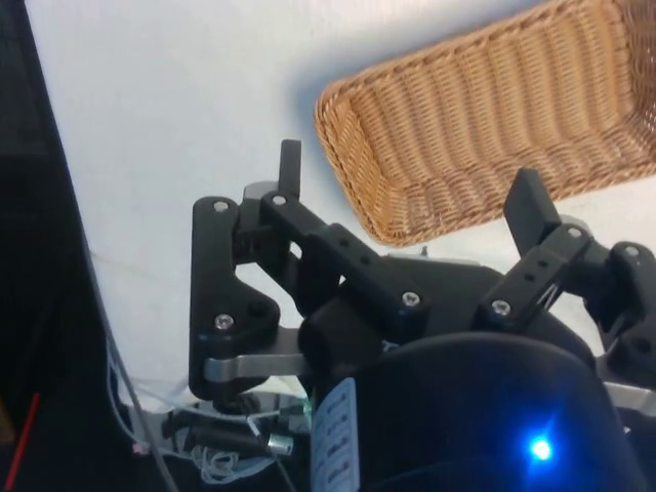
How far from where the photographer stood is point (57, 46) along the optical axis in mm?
531

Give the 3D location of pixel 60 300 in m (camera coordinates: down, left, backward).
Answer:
(0.084, 0.516, -1.204)

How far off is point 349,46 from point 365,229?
0.543 feet

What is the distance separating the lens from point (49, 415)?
1.072 metres

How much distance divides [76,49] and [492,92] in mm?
361

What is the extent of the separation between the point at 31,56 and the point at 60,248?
2.613 ft

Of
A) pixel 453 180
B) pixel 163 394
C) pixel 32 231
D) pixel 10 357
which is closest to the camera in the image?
pixel 453 180

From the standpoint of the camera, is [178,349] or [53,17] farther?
[178,349]

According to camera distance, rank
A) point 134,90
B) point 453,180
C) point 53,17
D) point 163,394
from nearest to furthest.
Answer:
point 53,17 → point 134,90 → point 453,180 → point 163,394

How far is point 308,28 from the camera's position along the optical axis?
0.523 m

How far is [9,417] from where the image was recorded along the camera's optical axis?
1.037 metres

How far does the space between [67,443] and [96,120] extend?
2.208 ft

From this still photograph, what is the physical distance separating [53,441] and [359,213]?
75.8 cm

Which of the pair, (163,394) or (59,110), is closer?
(59,110)

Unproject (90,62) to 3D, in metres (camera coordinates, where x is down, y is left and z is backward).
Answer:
(-0.168, 0.206, -0.541)

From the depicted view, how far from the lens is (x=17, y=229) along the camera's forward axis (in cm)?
128.0

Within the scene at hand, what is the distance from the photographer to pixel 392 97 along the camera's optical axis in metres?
0.557

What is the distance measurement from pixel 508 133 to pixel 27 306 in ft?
3.253

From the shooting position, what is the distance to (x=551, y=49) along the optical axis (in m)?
0.532

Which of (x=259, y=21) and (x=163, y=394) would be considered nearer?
(x=259, y=21)

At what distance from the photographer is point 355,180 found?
0.564m

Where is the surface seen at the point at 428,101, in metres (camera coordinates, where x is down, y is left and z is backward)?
(-0.139, -0.089, -0.562)

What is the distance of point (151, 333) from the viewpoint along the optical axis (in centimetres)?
80.9
